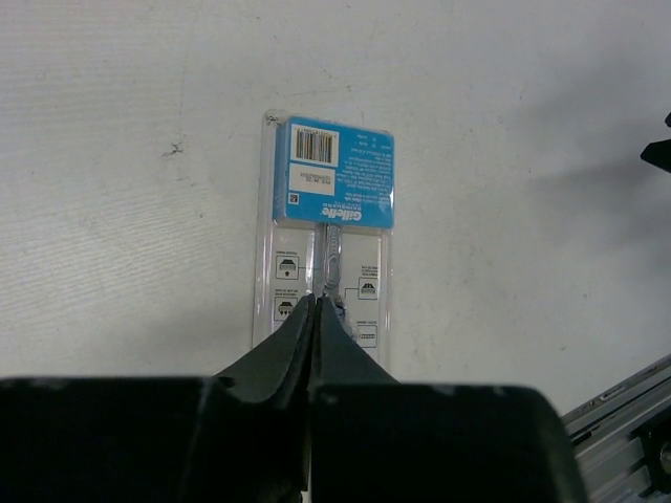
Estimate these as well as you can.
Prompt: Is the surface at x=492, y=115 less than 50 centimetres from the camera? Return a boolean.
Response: true

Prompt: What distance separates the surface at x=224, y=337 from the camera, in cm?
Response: The camera is 26.5 centimetres from the surface at x=224, y=337.

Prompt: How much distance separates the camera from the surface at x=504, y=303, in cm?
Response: Roughly 35.3 centimetres from the viewpoint.

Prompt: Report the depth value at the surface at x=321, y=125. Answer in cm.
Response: The surface at x=321, y=125 sits about 27.9 centimetres away.

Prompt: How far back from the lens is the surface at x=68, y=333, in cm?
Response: About 23.4 centimetres from the camera.

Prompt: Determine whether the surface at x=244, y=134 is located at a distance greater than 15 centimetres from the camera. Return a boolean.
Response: true

